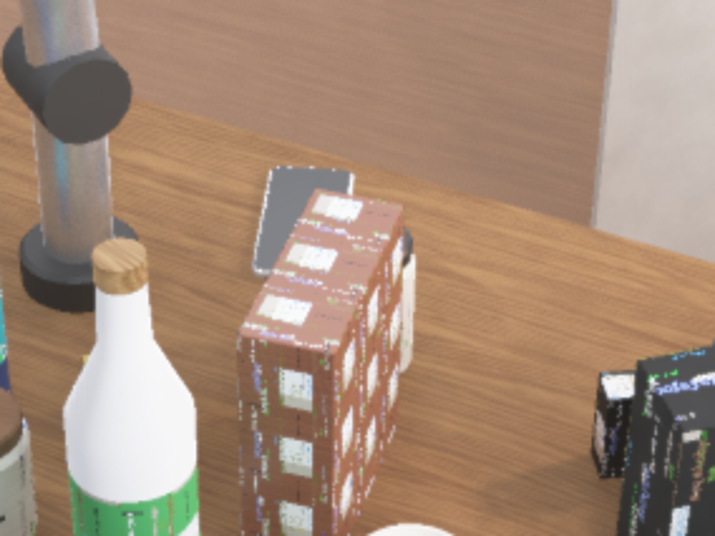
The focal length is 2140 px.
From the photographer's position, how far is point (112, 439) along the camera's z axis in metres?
1.213

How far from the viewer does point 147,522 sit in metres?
1.249

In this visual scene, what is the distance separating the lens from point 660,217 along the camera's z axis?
2.869m

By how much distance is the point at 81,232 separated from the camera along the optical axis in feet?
5.192

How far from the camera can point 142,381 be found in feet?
3.959

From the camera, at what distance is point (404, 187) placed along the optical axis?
174.3 centimetres

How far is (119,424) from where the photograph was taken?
1210 mm

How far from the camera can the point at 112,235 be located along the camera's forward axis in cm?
161.3

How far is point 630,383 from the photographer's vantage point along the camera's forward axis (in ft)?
4.729
